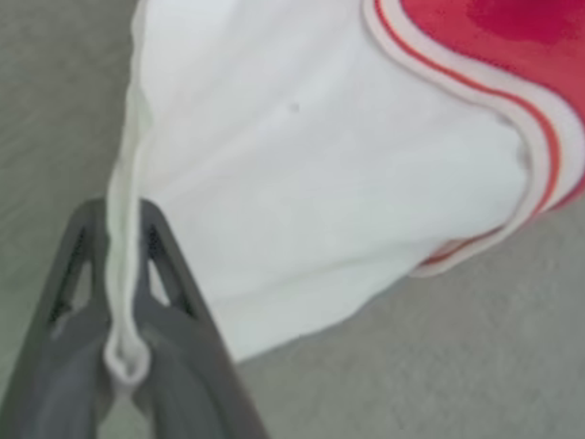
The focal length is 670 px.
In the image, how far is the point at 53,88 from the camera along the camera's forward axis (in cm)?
14.2

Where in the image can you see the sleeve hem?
(126, 327)

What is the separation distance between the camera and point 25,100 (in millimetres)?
138

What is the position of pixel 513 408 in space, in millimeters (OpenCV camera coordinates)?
(64, 56, 232)

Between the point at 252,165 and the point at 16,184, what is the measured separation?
0.050m

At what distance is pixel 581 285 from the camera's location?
262 millimetres

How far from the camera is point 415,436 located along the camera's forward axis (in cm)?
20.1

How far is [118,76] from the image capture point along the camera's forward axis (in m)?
0.151

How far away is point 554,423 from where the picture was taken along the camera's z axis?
246 mm

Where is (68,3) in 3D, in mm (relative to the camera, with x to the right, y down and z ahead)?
(-51, -50, 146)

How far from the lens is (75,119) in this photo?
14.4cm

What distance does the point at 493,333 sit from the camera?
0.229 m
